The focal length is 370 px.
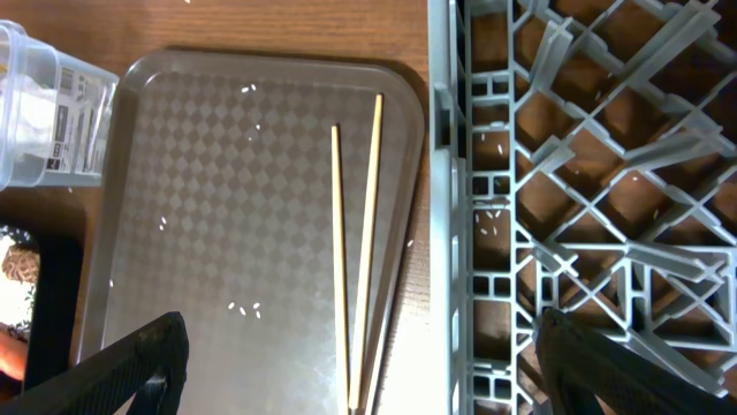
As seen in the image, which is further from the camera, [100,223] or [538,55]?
[100,223]

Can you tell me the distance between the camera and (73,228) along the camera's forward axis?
39.0 cm

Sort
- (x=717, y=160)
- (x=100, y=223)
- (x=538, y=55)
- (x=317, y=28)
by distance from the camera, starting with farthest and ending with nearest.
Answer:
(x=100, y=223)
(x=317, y=28)
(x=717, y=160)
(x=538, y=55)

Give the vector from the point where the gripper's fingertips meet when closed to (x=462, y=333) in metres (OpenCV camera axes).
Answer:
(0.056, 0.038, 0.117)

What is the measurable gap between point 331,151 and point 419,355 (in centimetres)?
16.8

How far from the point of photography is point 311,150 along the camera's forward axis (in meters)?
0.30

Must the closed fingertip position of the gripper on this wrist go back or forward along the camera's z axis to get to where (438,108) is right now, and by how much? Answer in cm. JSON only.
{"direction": "forward", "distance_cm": 8.4}

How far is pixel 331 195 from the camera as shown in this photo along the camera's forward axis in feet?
0.97

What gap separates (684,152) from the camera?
19.2 cm

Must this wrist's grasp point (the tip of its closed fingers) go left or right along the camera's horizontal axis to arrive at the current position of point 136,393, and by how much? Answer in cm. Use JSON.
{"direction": "left", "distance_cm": 5.0}

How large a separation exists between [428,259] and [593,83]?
0.16 m

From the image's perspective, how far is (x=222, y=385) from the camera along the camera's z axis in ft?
1.07

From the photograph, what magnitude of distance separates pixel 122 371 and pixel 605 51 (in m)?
0.28

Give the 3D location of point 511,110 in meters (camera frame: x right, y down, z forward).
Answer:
(0.096, -0.062, 0.244)

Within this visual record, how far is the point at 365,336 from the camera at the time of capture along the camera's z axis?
284 millimetres

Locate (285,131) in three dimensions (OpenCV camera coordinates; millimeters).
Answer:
(-66, -61, 309)

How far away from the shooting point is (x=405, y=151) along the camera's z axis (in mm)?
277

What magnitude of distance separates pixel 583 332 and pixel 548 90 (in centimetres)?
19.9

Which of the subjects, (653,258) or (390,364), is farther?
(390,364)

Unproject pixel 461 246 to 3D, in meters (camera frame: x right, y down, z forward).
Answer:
(0.054, 0.023, 0.209)

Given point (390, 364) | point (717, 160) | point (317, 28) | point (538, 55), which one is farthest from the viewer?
point (317, 28)

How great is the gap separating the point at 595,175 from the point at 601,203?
0.71 inches

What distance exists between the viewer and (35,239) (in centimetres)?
39.4

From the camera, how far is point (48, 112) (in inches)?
11.87

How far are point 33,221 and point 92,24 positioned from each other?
22.3 cm

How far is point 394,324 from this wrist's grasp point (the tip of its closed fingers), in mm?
193
